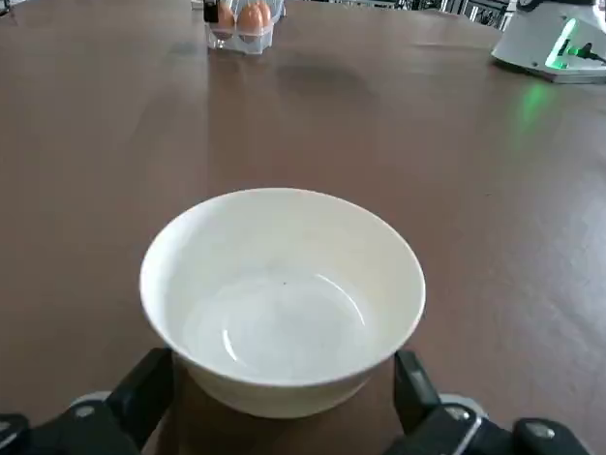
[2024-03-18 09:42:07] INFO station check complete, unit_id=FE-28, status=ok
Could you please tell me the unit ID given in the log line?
The unit ID is FE-28.
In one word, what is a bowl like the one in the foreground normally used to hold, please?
Food
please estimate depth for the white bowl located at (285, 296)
204 millimeters
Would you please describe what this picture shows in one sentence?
A white bowl sits on a brown table between the black fingers of a gripper, with brown eggs in a clear carton and a white device with a glowing green light in the background.
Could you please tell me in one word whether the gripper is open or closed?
Open
